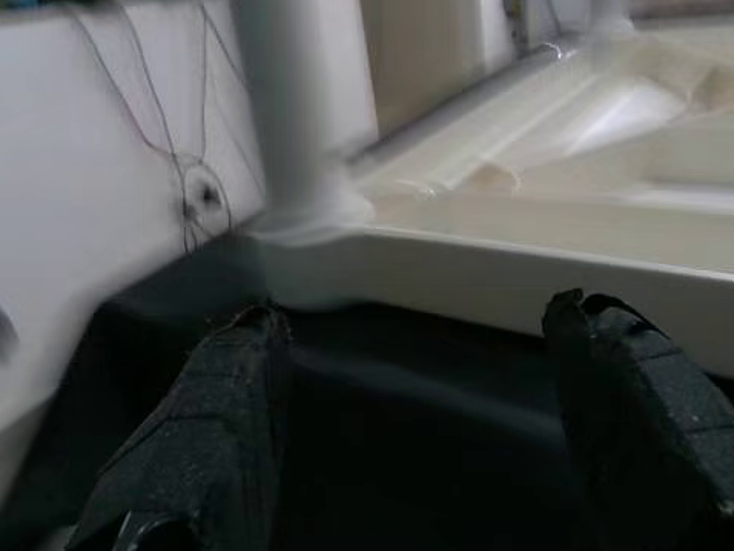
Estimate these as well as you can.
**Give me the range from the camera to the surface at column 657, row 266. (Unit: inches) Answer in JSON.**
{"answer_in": 8.6}

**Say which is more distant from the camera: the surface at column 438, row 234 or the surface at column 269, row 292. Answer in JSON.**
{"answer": "surface at column 269, row 292"}

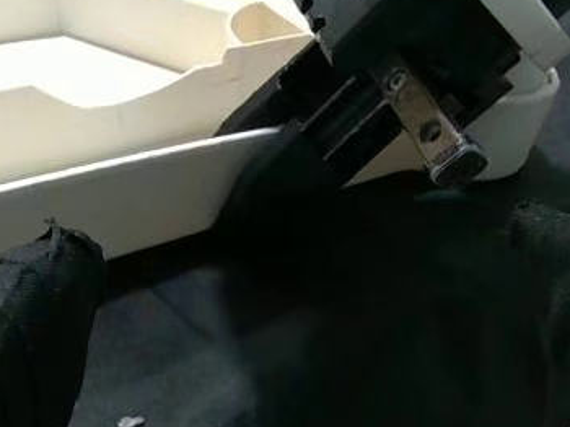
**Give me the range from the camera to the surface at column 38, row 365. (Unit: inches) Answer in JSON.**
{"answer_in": 3.0}

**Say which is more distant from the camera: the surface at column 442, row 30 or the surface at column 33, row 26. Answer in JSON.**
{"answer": "surface at column 33, row 26"}

